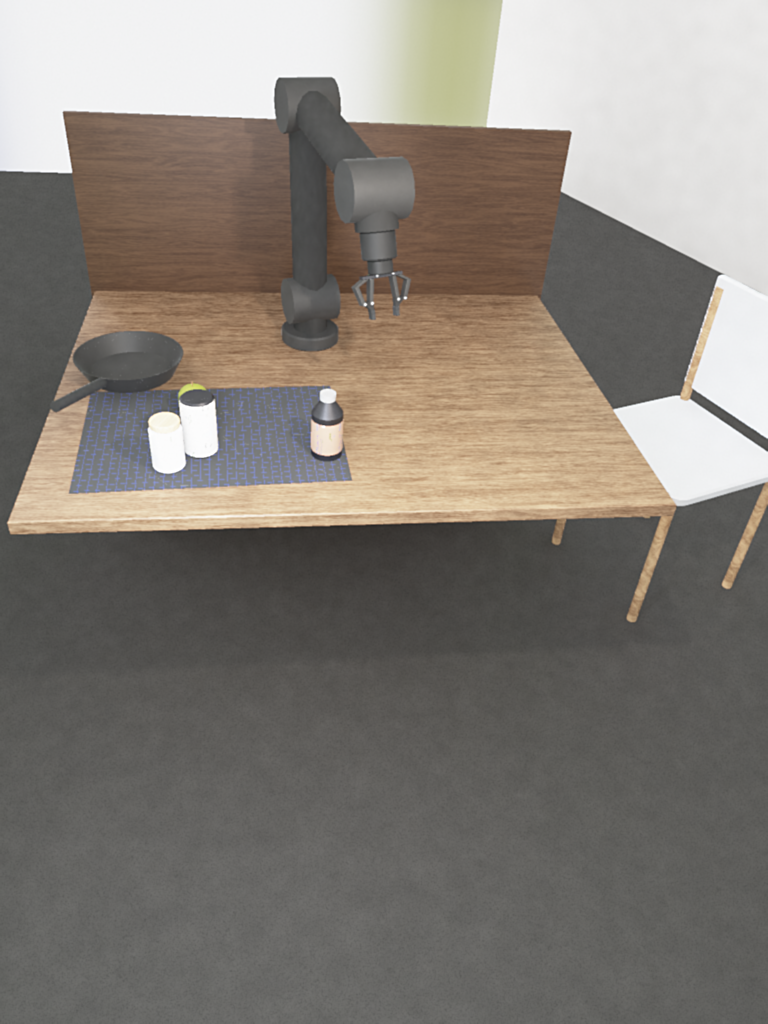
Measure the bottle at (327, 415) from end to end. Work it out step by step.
True size: about 14.6 cm
Edges: (327, 389), (327, 461)
Size in the image = 461 - 389 = 72 px
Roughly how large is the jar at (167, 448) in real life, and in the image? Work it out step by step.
True size: about 11.1 cm
Edges: (163, 413), (170, 472)
Size in the image = sqrt((170 - 163)^2 + (472 - 413)^2) = 59 px
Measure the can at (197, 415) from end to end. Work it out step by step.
True size: about 13.2 cm
Edges: (196, 389), (200, 457)
Size in the image = sqrt((200 - 196)^2 + (457 - 389)^2) = 68 px
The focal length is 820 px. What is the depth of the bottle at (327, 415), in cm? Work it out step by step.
Depth = focal length * true size / size in the image = 820 * 14.6 / 72 = 166.3 cm
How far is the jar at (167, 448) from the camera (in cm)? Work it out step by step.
Depth = focal length * true size / size in the image = 820 * 11.1 / 59 = 154.3 cm
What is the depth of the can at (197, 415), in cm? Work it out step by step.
Depth = focal length * true size / size in the image = 820 * 13.2 / 68 = 159.2 cm
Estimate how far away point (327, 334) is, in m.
2.006
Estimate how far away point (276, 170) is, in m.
2.073
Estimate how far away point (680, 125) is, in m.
4.765
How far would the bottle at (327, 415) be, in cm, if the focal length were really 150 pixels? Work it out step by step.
Depth = focal length * true size / size in the image = 150 * 14.6 / 72 = 30.4 cm
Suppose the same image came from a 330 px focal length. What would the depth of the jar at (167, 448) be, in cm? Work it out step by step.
Depth = focal length * true size / size in the image = 330 * 11.1 / 59 = 62.1 cm
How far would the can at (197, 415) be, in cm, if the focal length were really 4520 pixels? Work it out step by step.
Depth = focal length * true size / size in the image = 4520 * 13.2 / 68 = 877.4 cm
